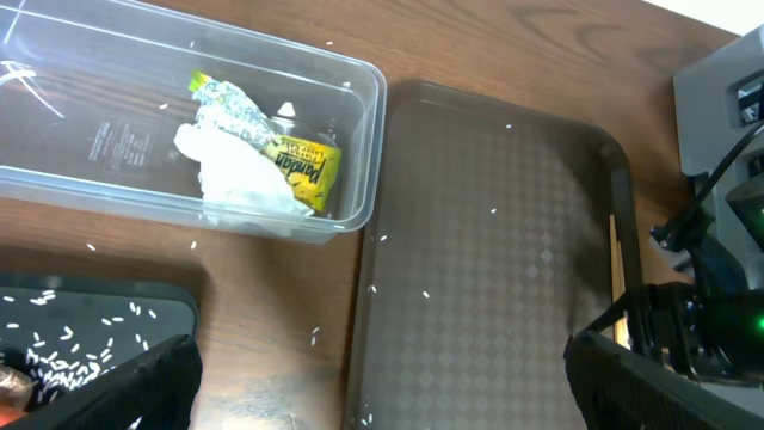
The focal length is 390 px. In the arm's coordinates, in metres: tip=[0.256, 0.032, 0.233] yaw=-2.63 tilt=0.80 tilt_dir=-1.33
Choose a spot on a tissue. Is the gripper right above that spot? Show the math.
Tissue: at (233, 185)
Going straight down, the gripper lands at: (303, 342)
Error right in the image ≈ -0.064 m
Error up in the image ≈ 0.113 m
Image right, in the arm's axes = (cos(yaw), sin(yaw)) = (cos(-2.63), sin(-2.63)) = (-0.872, -0.490)
Image up, in the arm's axes = (-sin(yaw), cos(yaw)) = (0.490, -0.872)
Move = error right * image right + error up * image up = -0.064 * (-0.872, -0.490) + 0.113 * (0.490, -0.872) = (0.111, -0.067) m
Target = tip + move = (0.256, 0.032) + (0.111, -0.067) = (0.367, -0.035) m
Length of the move = sqrt(0.111^2 + (-0.067)^2) = 0.130 m
Lined up (within 0.02 m)? 0.130 >= 0.02, so no
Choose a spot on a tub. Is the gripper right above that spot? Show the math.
Tub: at (357, 142)
Going straight down, the gripper lands at: (303, 342)
Error right in the image ≈ 0.028 m
Error up in the image ≈ 0.156 m
Image right, in the arm's axes = (cos(yaw), sin(yaw)) = (cos(-2.63), sin(-2.63)) = (-0.872, -0.490)
Image up, in the arm's axes = (-sin(yaw), cos(yaw)) = (0.490, -0.872)
Move = error right * image right + error up * image up = 0.028 * (-0.872, -0.490) + 0.156 * (0.490, -0.872) = (0.052, -0.150) m
Target = tip + move = (0.256, 0.032) + (0.052, -0.150) = (0.308, -0.118) m
Length of the move = sqrt(0.052^2 + (-0.150)^2) = 0.159 m
Lined up (within 0.02 m)? 0.159 >= 0.02, so no
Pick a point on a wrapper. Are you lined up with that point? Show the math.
Wrapper: at (299, 161)
Going straight down, the gripper lands at: (303, 342)
Error right in the image ≈ -0.016 m
Error up in the image ≈ 0.151 m
Image right, in the arm's axes = (cos(yaw), sin(yaw)) = (cos(-2.63), sin(-2.63)) = (-0.872, -0.490)
Image up, in the arm's axes = (-sin(yaw), cos(yaw)) = (0.490, -0.872)
Move = error right * image right + error up * image up = -0.016 * (-0.872, -0.490) + 0.151 * (0.490, -0.872) = (0.088, -0.124) m
Target = tip + move = (0.256, 0.032) + (0.088, -0.124) = (0.344, -0.092) m
Length of the move = sqrt(0.088^2 + (-0.124)^2) = 0.152 m
Lined up (within 0.02 m)? 0.152 >= 0.02, so no
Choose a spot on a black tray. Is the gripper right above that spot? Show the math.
Black tray: at (119, 303)
Going straight down, the gripper lands at: (303, 342)
Error right in the image ≈ -0.135 m
Error up in the image ≈ 0.024 m
Image right, in the arm's axes = (cos(yaw), sin(yaw)) = (cos(-2.63), sin(-2.63)) = (-0.872, -0.490)
Image up, in the arm's axes = (-sin(yaw), cos(yaw)) = (0.490, -0.872)
Move = error right * image right + error up * image up = -0.135 * (-0.872, -0.490) + 0.024 * (0.490, -0.872) = (0.129, 0.045) m
Target = tip + move = (0.256, 0.032) + (0.129, 0.045) = (0.385, 0.077) m
Length of the move = sqrt(0.129^2 + 0.045^2) = 0.137 m
Lined up (within 0.02 m)? 0.137 >= 0.02, so no
